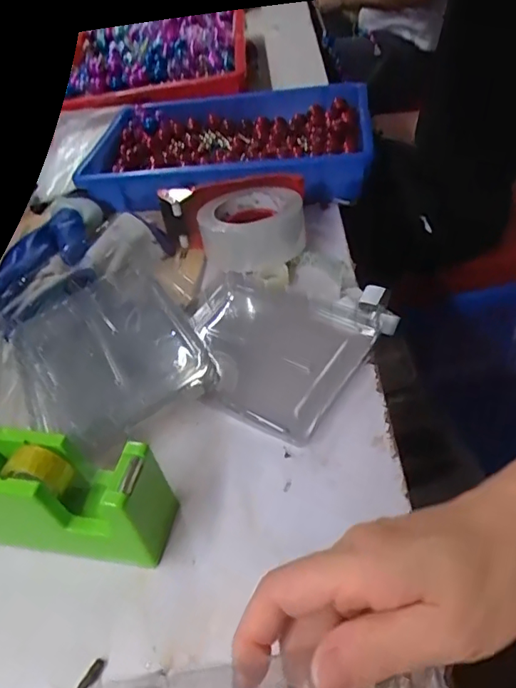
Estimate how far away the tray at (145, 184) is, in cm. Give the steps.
Opposite edges: (75, 171), (372, 156)
Actual size ≈ 39.6 cm
Apparent size = √((372 − 75)² + (171 − 156)²) = 297 px
Focal length ≈ 540 px
Distance = focal length × actual size ÷ apparent size = 540 × 39.6 ÷ 297 = 72.0 cm
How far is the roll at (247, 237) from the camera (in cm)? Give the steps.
Opposite edges: (198, 228), (305, 228)
Actual size ≈ 11.6 cm
Apparent size = 305 − 198 = 107 px
Distance = focal length × actual size ÷ apparent size = 540 × 11.6 ÷ 107 = 58.5 cm
